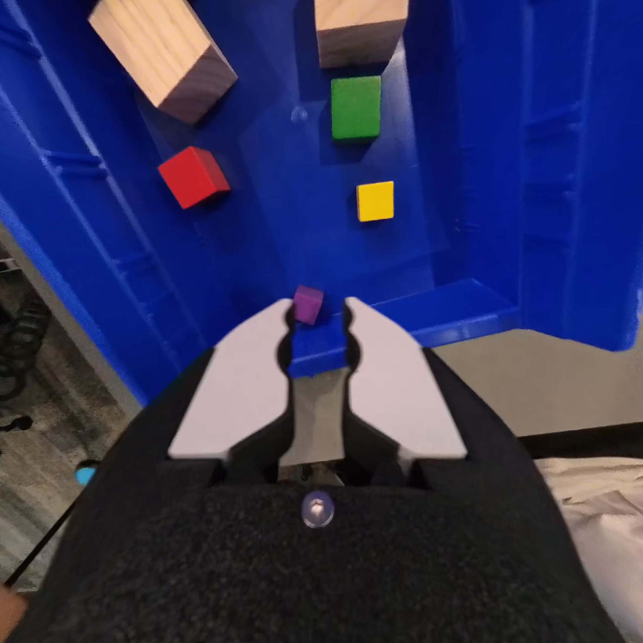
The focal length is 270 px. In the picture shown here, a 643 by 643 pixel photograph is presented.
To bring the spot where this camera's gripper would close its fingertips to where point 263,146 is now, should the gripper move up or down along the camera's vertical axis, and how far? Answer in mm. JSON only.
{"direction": "up", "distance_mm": 100}

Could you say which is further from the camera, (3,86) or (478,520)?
(3,86)

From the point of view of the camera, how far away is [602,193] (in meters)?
0.10

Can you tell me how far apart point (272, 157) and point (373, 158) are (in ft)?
0.21

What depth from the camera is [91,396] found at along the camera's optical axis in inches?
49.63

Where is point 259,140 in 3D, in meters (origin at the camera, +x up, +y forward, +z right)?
(0.113, 0.168, -0.039)

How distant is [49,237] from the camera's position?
10.6 cm

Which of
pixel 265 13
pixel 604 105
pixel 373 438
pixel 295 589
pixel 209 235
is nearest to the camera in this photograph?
pixel 295 589

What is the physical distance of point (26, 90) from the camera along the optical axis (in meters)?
0.11

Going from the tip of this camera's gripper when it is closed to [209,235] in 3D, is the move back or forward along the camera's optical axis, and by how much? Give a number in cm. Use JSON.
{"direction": "forward", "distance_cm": 5.1}

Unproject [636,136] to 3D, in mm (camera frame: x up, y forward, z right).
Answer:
(59, 86, 100)

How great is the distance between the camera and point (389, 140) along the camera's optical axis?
0.17m

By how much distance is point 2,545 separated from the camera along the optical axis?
192.3cm

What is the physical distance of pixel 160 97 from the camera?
12.9 centimetres

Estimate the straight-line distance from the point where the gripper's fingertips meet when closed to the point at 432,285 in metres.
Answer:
0.10

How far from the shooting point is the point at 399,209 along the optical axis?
0.594 feet

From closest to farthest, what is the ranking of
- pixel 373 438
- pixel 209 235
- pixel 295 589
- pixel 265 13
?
1. pixel 295 589
2. pixel 373 438
3. pixel 265 13
4. pixel 209 235

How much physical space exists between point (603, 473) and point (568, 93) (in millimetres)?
569

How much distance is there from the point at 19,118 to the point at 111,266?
0.197 feet

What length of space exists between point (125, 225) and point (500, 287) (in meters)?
0.22

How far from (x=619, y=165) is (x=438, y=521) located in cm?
12.8

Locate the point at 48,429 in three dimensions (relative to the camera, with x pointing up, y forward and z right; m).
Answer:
(-0.549, 1.375, -1.392)

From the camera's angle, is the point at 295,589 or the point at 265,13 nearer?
the point at 295,589

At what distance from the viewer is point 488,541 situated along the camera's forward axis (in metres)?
0.04

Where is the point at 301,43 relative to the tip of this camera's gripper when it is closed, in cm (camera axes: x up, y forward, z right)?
(14.2, 0.4, -1.0)

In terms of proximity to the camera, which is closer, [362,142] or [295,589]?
[295,589]

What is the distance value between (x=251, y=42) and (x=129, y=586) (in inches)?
8.70
